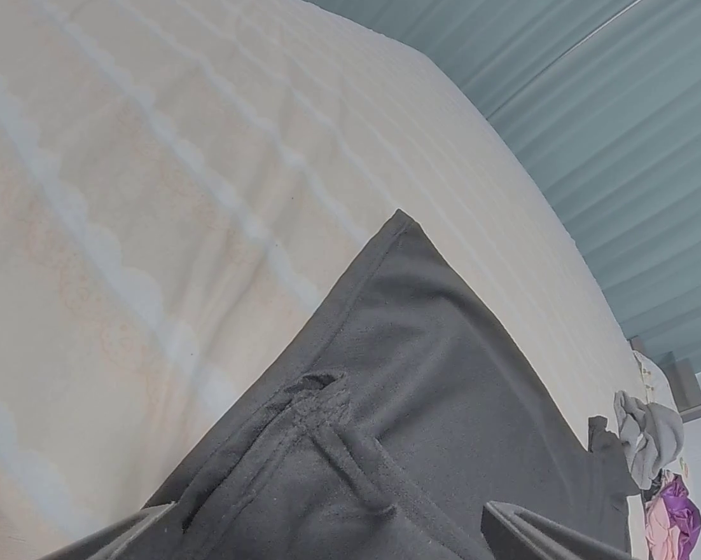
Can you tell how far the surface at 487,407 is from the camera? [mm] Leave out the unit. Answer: 227
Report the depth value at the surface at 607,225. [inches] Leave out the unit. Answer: 52.7
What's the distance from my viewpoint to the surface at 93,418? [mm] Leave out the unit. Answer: 91
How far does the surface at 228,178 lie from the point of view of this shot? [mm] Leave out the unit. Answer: 191
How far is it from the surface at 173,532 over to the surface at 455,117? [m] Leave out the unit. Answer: 0.885
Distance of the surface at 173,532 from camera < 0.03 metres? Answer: no
